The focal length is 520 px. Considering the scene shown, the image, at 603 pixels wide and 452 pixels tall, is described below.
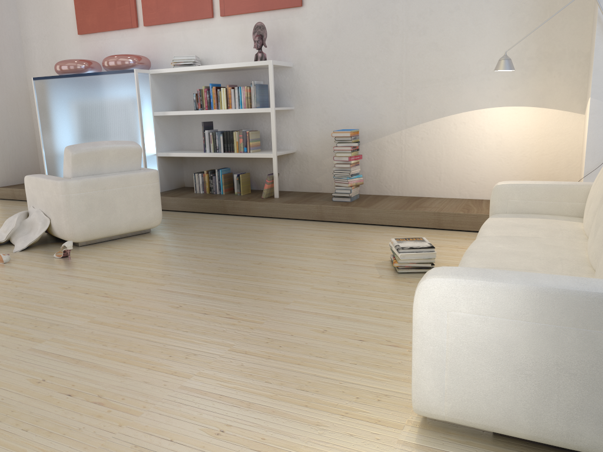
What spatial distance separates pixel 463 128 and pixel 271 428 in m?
3.93

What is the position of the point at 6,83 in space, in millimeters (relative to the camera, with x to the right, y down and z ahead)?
(-4037, -1952, 7138)

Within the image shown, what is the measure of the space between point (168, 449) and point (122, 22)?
599 cm

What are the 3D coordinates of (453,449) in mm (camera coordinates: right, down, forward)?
(484, 714, 1668)

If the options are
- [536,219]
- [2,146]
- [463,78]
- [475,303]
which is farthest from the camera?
[2,146]

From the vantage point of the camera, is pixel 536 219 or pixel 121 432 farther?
pixel 536 219

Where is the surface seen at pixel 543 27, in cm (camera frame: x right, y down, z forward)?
(209, -172, 451)

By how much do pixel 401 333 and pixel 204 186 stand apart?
394cm

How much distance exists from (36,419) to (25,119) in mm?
6656

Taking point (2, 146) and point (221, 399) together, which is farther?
point (2, 146)

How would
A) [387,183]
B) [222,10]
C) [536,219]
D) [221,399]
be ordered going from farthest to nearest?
1. [222,10]
2. [387,183]
3. [536,219]
4. [221,399]

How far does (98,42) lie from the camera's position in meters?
6.70

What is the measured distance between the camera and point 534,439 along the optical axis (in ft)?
5.21

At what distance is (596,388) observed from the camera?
146cm

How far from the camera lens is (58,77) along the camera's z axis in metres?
6.22

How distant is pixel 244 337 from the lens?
254 cm

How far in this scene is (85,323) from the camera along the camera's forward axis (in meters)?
2.77

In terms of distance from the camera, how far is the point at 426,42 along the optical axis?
496 cm

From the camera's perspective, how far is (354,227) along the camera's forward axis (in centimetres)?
478

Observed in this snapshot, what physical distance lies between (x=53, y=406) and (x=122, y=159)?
2928mm

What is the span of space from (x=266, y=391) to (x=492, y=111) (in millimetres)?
3785

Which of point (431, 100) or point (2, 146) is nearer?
point (431, 100)

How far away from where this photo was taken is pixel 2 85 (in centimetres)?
710
